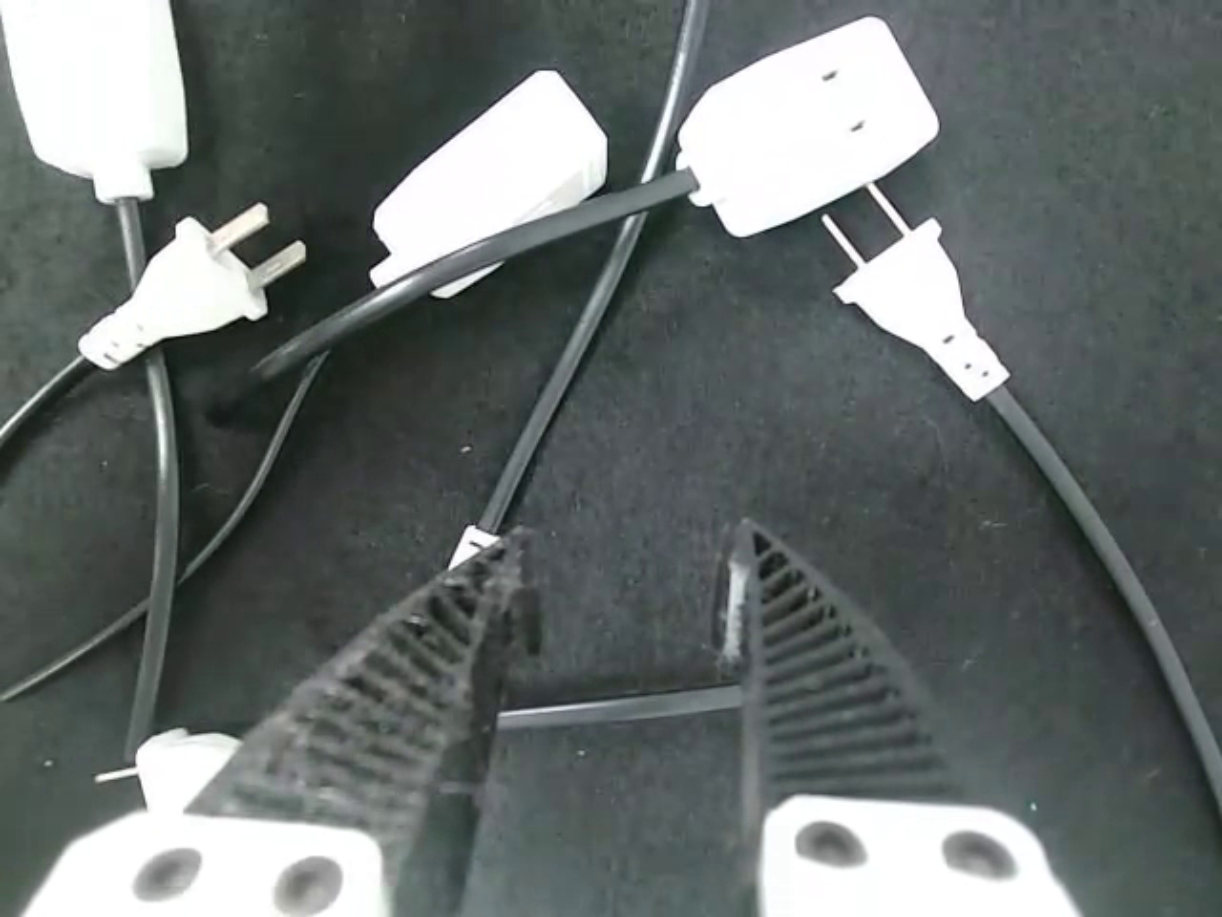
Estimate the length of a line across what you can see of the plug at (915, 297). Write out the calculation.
True size ≈ 2.0 cm
Endpoints: (889, 332), (947, 256)
Size in the image = √((947 - 889)² + (332 - 256)²) = 96 px
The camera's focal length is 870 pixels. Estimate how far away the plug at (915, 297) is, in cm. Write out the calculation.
Depth = focal length × true size / size in the image = 870 × 2.0 / 96 = 18.1 cm
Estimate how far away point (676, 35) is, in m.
0.201
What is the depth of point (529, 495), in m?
0.198
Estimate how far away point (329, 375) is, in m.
0.200
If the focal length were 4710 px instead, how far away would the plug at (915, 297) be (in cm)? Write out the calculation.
Depth = focal length × true size / size in the image = 4710 × 2.0 / 96 = 98.1 cm
